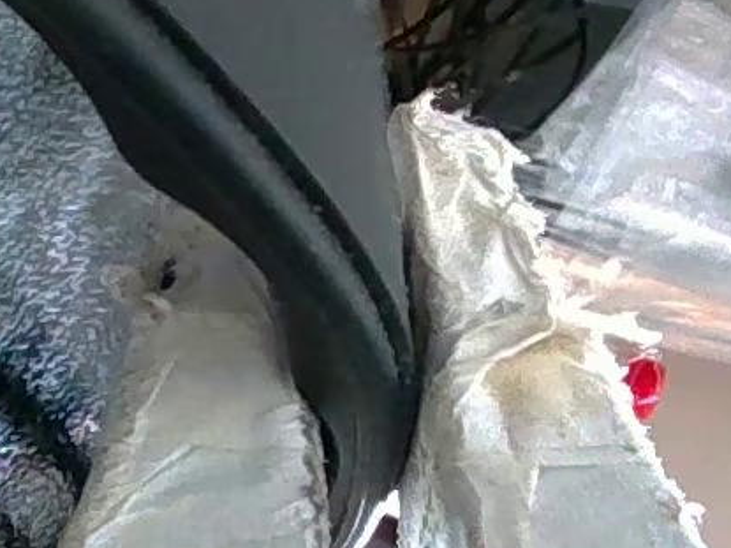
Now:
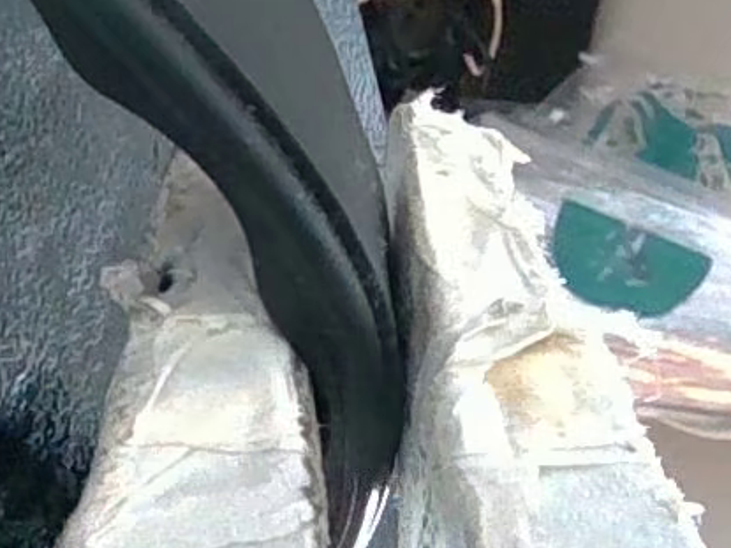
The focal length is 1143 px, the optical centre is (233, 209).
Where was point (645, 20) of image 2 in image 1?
out of view
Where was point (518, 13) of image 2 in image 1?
out of view
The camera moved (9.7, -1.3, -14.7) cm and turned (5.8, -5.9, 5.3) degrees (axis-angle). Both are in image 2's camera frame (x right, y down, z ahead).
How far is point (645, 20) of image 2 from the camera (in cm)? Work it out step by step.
In image 1: out of view, so can't triangulate
Estimated depth ≈ 76.2 cm
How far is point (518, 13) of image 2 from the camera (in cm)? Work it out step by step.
In image 1: out of view, so can't triangulate
Estimated depth ≈ 84.0 cm
